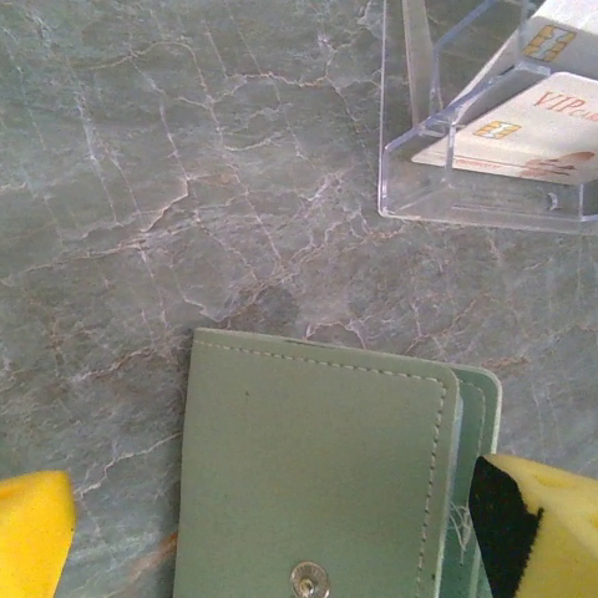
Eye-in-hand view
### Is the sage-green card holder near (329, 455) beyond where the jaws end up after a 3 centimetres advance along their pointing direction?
No

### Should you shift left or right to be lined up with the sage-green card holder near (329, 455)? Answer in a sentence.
Relative to the end effector, the sage-green card holder near (329, 455) falls on the right.

